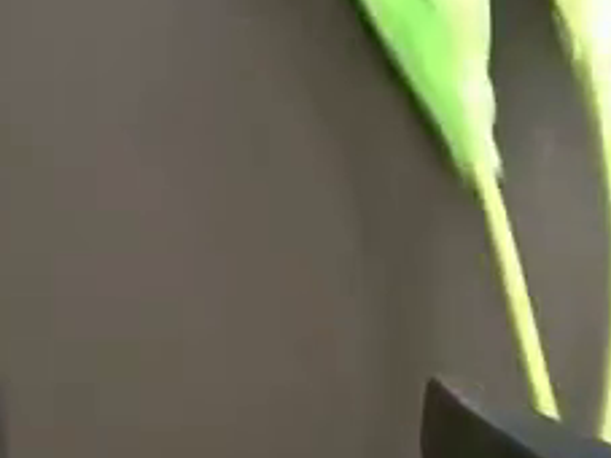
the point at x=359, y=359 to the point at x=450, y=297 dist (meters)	0.030
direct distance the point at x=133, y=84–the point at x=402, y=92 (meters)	0.079
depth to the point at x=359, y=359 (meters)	0.243
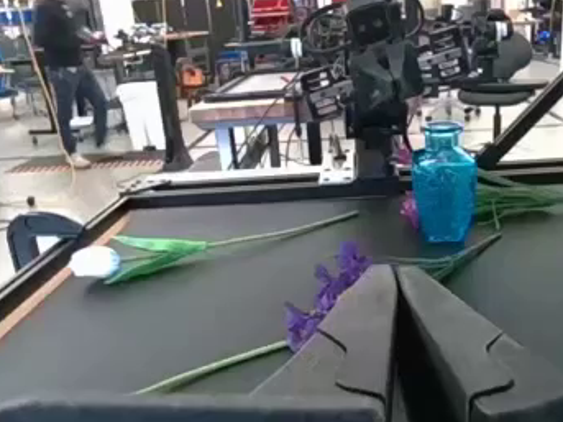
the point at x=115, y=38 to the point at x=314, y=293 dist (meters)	4.617
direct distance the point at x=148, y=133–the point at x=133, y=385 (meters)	4.366
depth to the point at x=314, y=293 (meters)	0.501
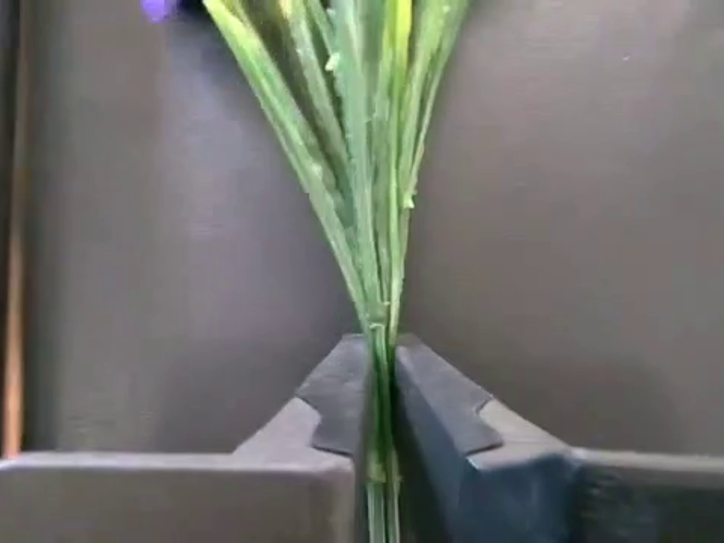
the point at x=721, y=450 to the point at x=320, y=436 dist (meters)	0.079
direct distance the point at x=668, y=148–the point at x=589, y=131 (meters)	0.015
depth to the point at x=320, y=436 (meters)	0.062
